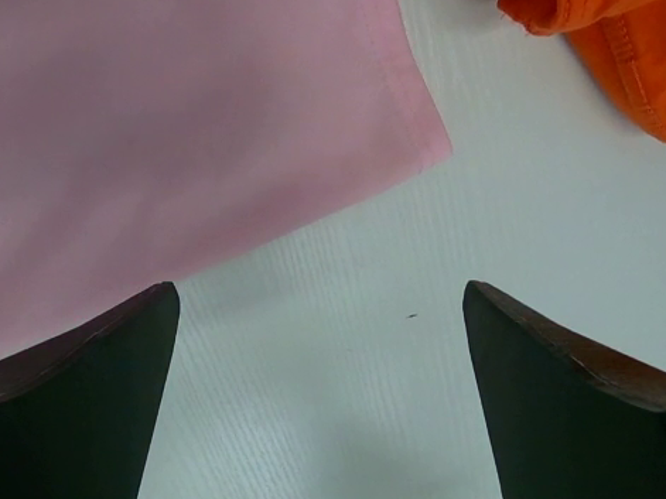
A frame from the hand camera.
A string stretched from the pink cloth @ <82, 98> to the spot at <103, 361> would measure 14 cm.
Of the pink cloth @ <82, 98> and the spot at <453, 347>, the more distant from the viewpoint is the spot at <453, 347>.
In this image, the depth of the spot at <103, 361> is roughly 10 cm.
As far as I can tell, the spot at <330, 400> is 29 cm from the camera.
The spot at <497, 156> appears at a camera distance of 27 cm.
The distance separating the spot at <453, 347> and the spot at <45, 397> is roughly 25 cm.
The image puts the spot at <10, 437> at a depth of 7 cm.
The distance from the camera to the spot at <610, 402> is 8 cm.
